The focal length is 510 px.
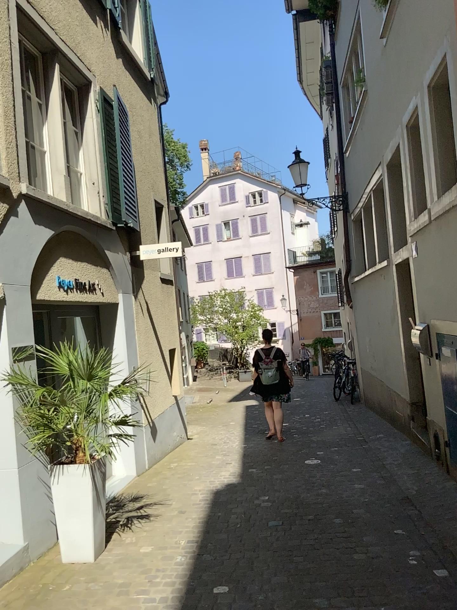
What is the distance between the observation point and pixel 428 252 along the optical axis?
15.3 feet

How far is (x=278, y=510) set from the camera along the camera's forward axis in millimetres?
4355

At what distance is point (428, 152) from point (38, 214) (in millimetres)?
3411

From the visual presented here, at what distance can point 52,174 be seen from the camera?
15.2 feet

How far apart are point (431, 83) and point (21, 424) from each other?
4.30 metres

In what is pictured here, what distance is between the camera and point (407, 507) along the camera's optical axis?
13.7 feet

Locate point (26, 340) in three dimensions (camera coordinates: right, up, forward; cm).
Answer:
(-158, -29, 393)

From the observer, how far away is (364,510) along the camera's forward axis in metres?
4.20

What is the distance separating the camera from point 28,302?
395 centimetres

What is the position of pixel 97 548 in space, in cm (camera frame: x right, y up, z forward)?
(-96, -177, 368)

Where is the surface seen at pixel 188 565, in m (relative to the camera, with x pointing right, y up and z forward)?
(-0.28, -1.76, 3.42)

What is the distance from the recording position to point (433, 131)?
14.1 feet

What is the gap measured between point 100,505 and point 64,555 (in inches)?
16.7

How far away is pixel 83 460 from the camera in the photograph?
3754mm

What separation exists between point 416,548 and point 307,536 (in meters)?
0.77

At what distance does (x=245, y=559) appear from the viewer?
11.2 ft
